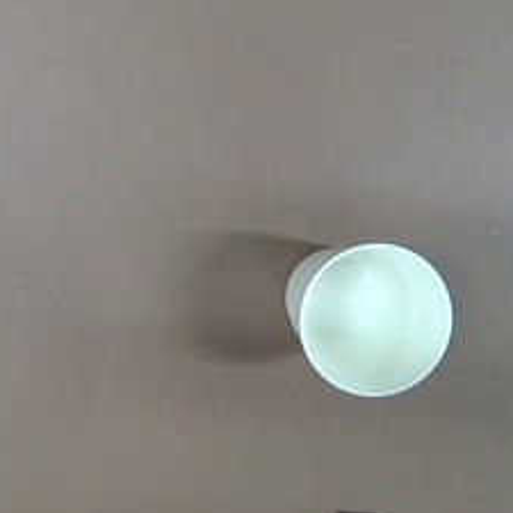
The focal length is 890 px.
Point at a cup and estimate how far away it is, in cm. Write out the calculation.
Location: (372, 313)
Opposite edges: (292, 320), (452, 320)
Span in pixels = 452 - 292 = 160 px
Actual span ≈ 7.9 cm
Depth = focal length * actual span / span in pixels = 890 * 7.9 / 160 = 43.9 cm
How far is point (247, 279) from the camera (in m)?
0.52
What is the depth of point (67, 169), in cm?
51.3
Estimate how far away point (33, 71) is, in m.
0.51
